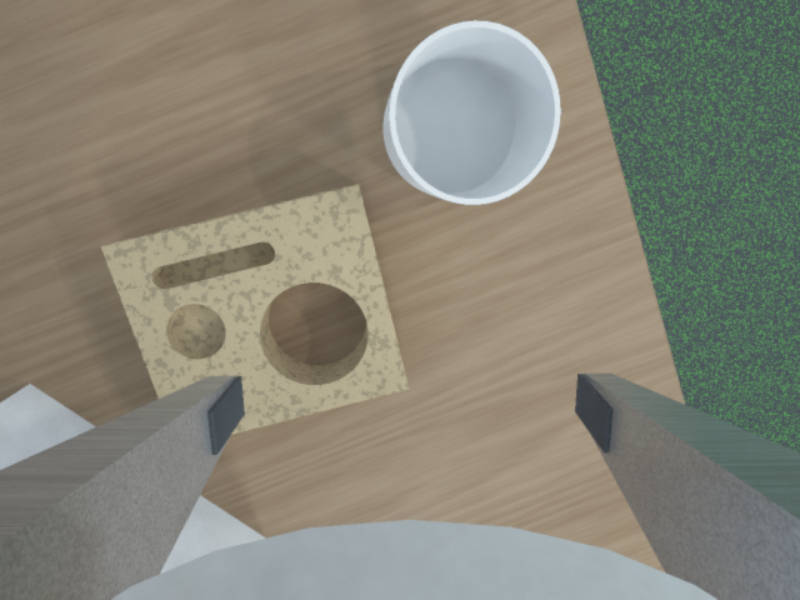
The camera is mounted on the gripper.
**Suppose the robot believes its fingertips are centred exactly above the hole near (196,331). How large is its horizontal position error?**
around 0.079 metres

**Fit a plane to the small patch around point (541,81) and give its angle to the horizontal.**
around 89°

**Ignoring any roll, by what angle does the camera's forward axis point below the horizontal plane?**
around 76°

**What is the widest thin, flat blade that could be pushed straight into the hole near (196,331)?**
around 0.024 metres

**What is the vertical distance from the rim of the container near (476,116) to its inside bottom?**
around 0.044 metres

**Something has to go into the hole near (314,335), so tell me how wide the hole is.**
around 0.046 metres

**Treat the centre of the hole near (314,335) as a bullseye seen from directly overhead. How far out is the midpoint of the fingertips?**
around 0.033 metres

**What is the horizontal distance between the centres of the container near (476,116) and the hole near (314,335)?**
around 0.105 metres

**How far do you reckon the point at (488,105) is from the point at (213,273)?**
around 0.138 metres

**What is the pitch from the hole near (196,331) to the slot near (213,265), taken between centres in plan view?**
around 0.029 metres

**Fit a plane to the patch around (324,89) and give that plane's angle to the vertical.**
around 90°

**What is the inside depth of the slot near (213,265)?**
around 0.011 metres

